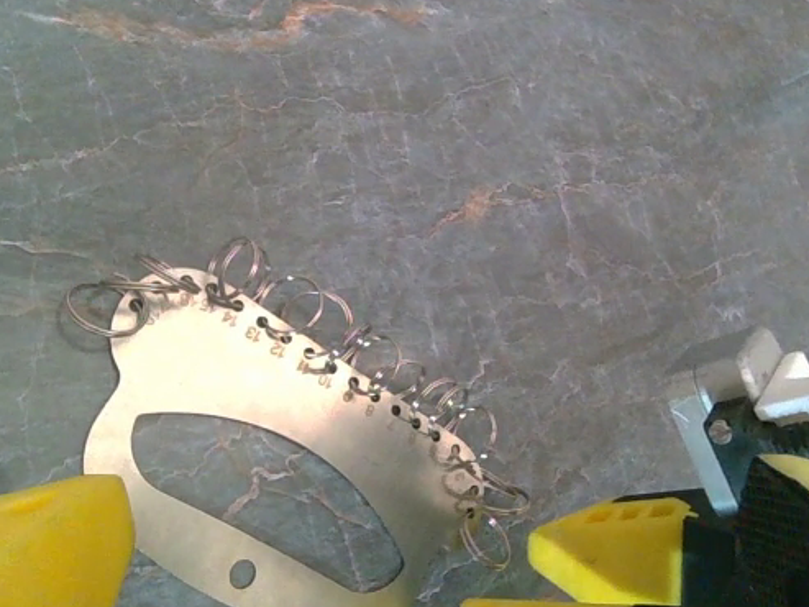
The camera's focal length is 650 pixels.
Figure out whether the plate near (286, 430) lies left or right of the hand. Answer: left
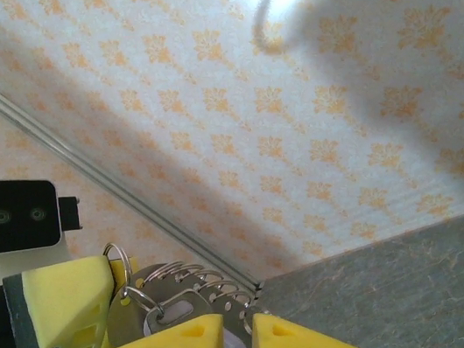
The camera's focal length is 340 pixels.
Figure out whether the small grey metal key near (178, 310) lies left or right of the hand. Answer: left
